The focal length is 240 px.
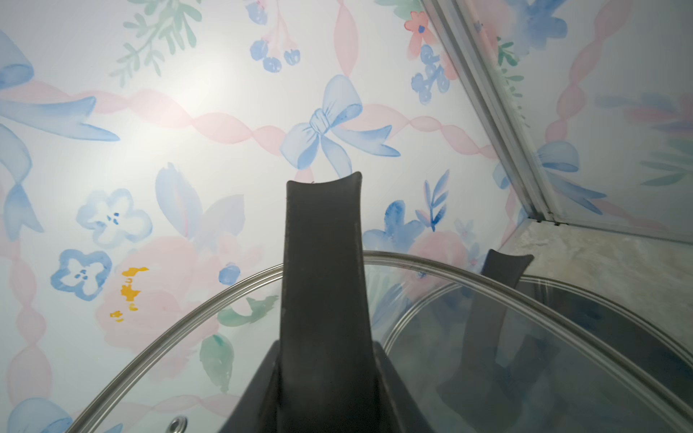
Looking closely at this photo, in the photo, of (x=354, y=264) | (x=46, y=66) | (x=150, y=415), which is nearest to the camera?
(x=354, y=264)

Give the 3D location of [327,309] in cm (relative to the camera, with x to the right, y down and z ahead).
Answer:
(-0.1, 3.1, 8.7)

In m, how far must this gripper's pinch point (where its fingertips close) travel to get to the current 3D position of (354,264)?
0.034

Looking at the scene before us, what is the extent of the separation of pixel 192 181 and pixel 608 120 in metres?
0.579

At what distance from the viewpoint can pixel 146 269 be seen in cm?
32.6

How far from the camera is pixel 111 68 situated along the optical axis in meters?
0.292

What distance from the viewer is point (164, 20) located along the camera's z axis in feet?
0.992

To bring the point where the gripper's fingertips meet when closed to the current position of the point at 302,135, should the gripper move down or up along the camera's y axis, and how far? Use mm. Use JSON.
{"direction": "up", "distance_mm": 168}

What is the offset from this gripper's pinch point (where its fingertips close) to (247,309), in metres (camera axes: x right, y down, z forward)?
(-0.130, 0.082, 0.278)

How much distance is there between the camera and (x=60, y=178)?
0.945 feet

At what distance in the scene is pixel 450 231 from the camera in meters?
0.480

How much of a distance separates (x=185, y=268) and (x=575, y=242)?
62.5 centimetres

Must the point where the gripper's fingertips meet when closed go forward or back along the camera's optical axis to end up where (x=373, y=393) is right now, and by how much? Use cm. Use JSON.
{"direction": "back", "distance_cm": 2.2}

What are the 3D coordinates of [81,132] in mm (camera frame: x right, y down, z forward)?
(-299, -94, 290)

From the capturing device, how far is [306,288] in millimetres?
91

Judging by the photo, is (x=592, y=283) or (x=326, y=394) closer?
(x=326, y=394)

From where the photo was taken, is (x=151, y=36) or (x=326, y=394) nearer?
(x=326, y=394)

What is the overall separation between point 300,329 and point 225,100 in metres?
0.340

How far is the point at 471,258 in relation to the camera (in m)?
0.503

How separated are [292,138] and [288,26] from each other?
145mm

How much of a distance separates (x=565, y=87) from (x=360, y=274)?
17.79 inches

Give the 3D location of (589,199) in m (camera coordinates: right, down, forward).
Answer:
(0.455, -0.029, 0.425)

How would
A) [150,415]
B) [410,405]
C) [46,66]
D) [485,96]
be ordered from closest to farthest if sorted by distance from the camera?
[410,405]
[46,66]
[150,415]
[485,96]

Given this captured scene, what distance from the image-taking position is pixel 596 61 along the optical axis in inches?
11.97

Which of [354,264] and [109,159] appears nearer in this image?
[354,264]

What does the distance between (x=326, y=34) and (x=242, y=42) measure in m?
0.123

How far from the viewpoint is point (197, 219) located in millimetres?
340
